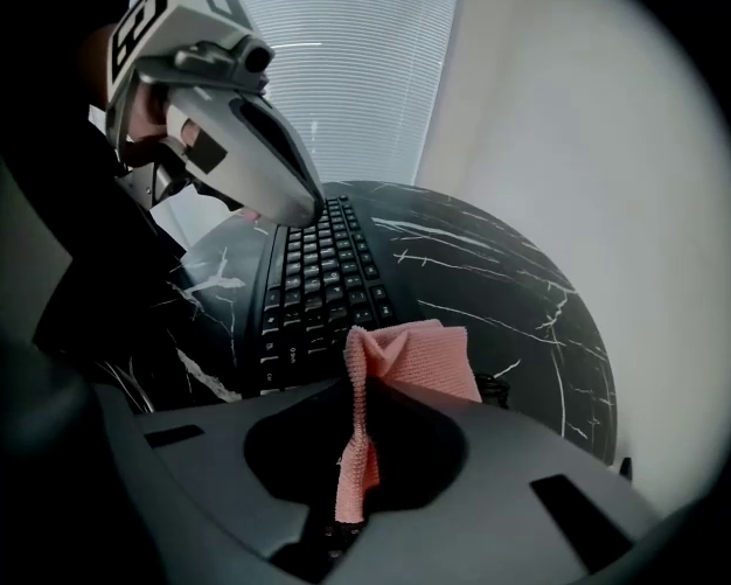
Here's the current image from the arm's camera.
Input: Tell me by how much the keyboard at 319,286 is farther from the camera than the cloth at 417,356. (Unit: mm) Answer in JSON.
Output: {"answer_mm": 41}
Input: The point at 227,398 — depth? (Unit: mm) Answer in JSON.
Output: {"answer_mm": 111}
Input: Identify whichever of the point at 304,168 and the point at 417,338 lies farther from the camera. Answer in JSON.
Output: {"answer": "point at 417,338"}
